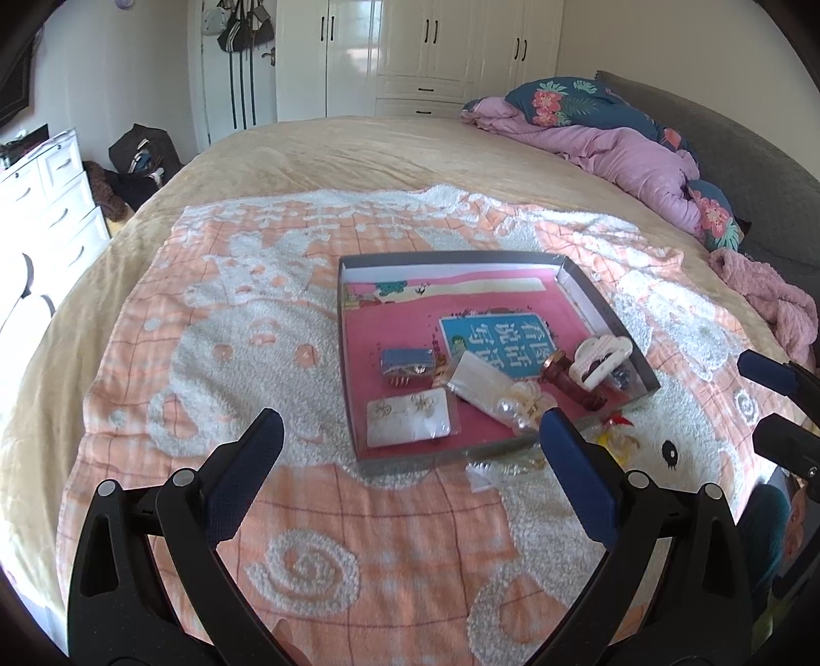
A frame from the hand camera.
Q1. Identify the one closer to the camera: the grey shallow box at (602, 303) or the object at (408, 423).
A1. The object at (408, 423).

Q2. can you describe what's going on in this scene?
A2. this is a bedroom with a shallow box of small items sitting on a peach and white patterned blanket on a bed. dark gripper fingers reach in from the bottom of the view. white cabinets stand at the back, and some rumpled bedding is piled on the right.

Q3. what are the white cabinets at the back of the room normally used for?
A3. storing clothes and other things

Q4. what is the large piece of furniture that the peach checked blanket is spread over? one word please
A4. bed

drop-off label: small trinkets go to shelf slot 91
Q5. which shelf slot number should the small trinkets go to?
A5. slot 91

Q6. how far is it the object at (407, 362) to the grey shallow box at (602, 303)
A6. 26.0 centimeters.

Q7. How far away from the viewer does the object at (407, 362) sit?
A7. 25.3 centimeters.

